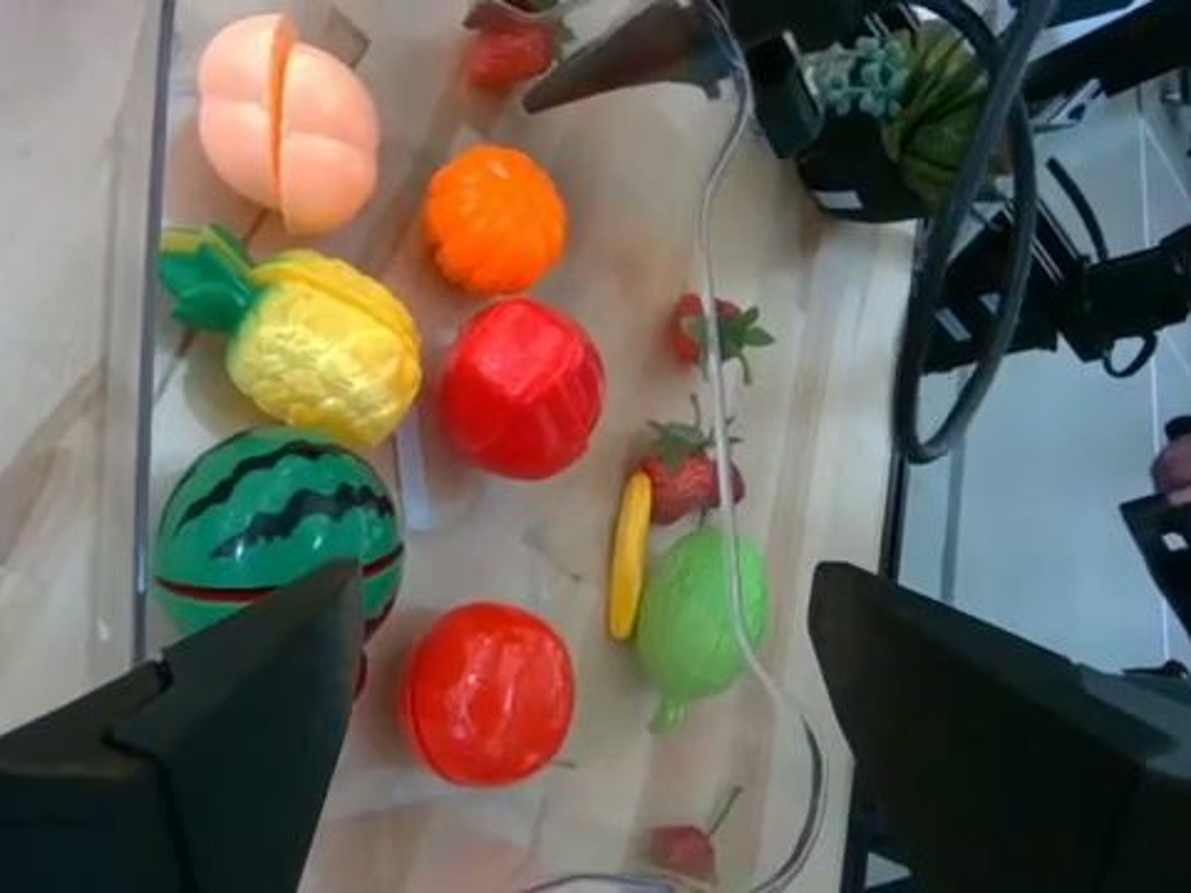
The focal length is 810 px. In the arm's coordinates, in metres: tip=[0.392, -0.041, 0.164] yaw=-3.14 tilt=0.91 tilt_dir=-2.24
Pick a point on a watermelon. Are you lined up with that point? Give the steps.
Watermelon: at (281, 527)
Spot straight below the gripper: (212, 657)
Gap right in the image ≈ -0.007 m (measured in the arm's xy plane; from this camera angle, the point appears right of the landing spot)
Gap up in the image ≈ 0.025 m
Image right, in the arm's axes = (cos(yaw), sin(yaw)) = (cos(-3.14), sin(-3.14)) = (-1.000, -0.002)
Image up, in the arm's axes = (-sin(yaw), cos(yaw)) = (0.002, -1.000)
Move = gap right × image right + gap up × image up = -0.007 × (-1.000, -0.002) + 0.025 × (0.002, -1.000) = (0.007, -0.025) m
Goal = tip + move = (0.392, -0.041) + (0.007, -0.025) = (0.399, -0.066) m
Length of the move = √(0.007² + (-0.025)²) = 0.026 m
Lined up (within 0.02 m)? 0.026 ≥ 0.02, so no
